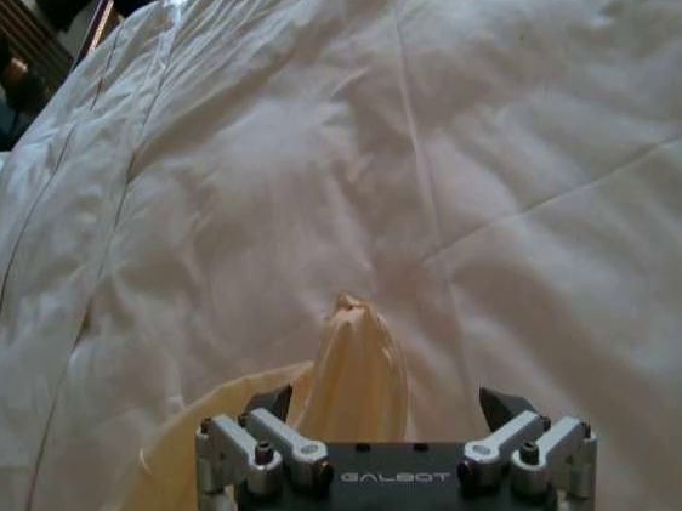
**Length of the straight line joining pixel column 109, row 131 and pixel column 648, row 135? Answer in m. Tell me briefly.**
About 0.976 m apart.

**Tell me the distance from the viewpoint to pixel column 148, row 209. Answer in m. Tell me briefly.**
Roughly 0.739 m from the viewpoint.

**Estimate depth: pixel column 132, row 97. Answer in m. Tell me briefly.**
0.961 m.

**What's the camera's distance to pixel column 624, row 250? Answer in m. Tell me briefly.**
That's 0.313 m.

